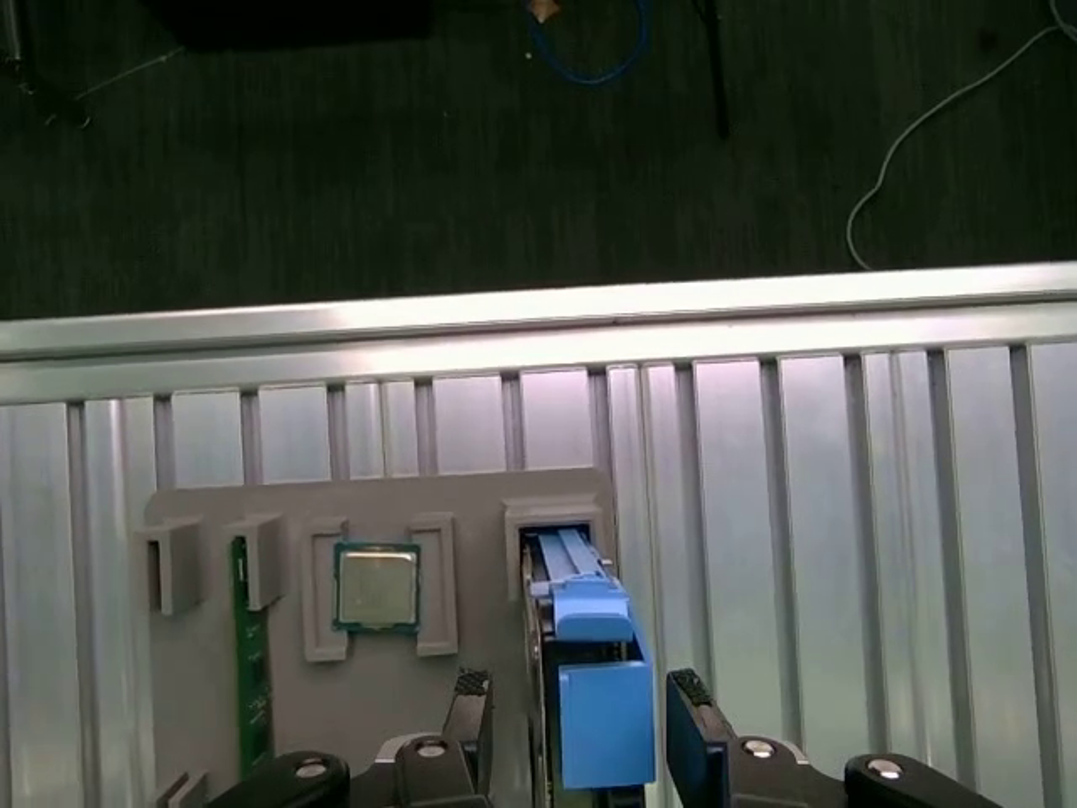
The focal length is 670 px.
Suppose the camera were aimed squarely at the disk near (x=588, y=665). Which way, left or right, should it pan to center the square processor chip near (x=379, y=586)? -> left
Suppose this picture is shown in a mirrored, selfie-style preview. Does the green memory stick near (x=251, y=659) appear on the right or left side of the disk near (x=588, y=665)? -> right
When rendering a z-buffer whose values increase with distance from the camera, which has the smaller value, the disk near (x=588, y=665) or the green memory stick near (x=251, y=659)? -> the disk
If something struck the green memory stick near (x=251, y=659) on its left as seen in the photo, would the green memory stick near (x=251, y=659) move toward the middle or the edge of the frame? -> the middle
